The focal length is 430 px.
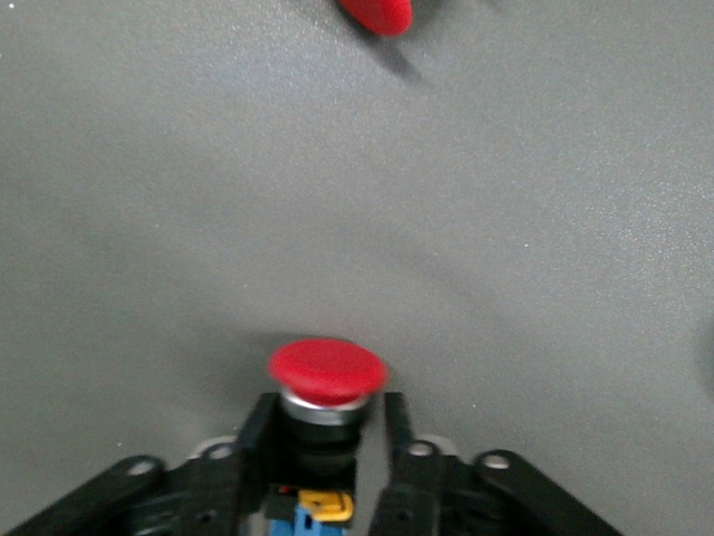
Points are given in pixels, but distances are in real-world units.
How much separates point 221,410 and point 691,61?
212 mm

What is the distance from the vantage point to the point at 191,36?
0.148 meters

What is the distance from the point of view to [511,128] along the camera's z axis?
15.2cm

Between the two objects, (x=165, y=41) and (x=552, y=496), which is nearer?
(x=552, y=496)

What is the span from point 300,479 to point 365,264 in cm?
7.7

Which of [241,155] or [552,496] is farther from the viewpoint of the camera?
[241,155]

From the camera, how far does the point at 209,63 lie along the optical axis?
0.492 feet

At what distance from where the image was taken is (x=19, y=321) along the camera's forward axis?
0.549ft

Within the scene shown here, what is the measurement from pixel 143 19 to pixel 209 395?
0.456 ft

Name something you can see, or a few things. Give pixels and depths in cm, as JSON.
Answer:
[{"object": "red-capped button", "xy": [326, 372], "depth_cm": 14.1}]

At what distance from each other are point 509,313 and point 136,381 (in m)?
0.148

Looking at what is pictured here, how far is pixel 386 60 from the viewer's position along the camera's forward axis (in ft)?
0.488

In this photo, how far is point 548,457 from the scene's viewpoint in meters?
0.173

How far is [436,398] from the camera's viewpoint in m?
0.169

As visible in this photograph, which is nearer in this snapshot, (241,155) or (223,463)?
(223,463)

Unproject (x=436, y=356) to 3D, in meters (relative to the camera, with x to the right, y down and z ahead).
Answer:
(0.029, 0.032, 0.167)

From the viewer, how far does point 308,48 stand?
0.487ft

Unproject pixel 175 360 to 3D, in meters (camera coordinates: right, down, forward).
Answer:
(-0.072, 0.034, 0.169)
